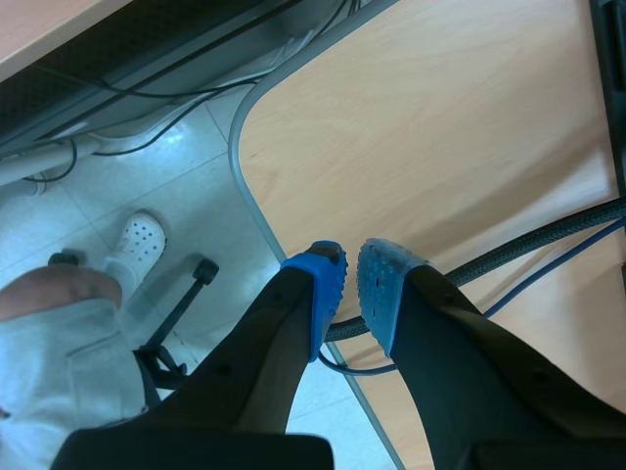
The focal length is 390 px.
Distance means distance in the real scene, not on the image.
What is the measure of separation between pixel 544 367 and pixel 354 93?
0.684ft

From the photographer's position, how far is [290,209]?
10.58 inches

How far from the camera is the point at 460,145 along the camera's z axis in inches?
9.95

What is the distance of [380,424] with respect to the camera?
0.349 meters

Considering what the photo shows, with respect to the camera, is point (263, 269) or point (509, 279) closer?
point (509, 279)

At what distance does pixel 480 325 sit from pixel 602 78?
24.4cm

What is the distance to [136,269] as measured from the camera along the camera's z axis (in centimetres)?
98.7

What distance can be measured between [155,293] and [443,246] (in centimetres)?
99.1

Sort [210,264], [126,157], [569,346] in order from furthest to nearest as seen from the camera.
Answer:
[210,264] → [126,157] → [569,346]

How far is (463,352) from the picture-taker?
0.075 meters

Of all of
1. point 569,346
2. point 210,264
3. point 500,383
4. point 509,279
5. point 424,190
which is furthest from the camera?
point 210,264

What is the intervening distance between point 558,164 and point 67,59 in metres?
0.441

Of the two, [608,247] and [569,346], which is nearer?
[608,247]

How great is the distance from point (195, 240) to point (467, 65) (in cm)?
89.9

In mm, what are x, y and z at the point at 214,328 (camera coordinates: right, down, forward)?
(-302, 256, 1145)

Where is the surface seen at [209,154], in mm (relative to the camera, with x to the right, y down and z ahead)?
(-258, -214, 931)

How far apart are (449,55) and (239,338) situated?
0.742 ft

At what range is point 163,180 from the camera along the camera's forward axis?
95.7 centimetres

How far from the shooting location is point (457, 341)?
77mm

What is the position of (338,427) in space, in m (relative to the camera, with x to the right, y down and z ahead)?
(0.076, 0.620, 1.283)

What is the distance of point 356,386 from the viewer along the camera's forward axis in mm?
331

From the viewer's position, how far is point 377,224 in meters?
0.274

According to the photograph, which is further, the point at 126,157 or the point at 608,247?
the point at 126,157
